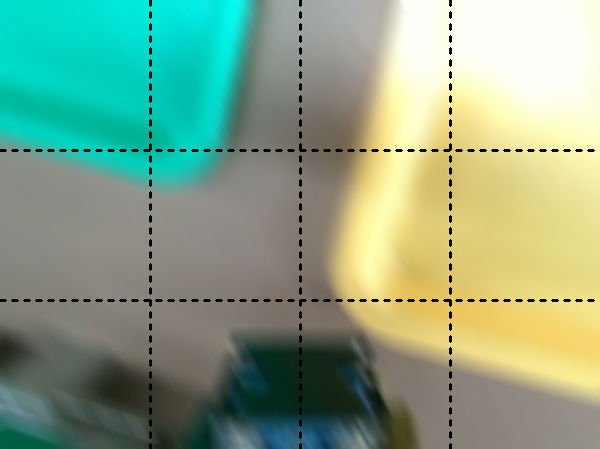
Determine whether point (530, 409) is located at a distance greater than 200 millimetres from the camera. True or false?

true

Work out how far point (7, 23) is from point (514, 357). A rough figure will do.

287 millimetres

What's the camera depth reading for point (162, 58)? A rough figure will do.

294 millimetres

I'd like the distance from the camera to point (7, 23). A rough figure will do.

303 millimetres

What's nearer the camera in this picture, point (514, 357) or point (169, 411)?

point (514, 357)

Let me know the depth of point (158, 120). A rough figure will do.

302 millimetres

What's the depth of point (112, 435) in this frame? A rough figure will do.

281 millimetres

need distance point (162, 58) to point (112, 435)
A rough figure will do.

173 millimetres

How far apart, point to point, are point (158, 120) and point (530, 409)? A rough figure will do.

237 millimetres

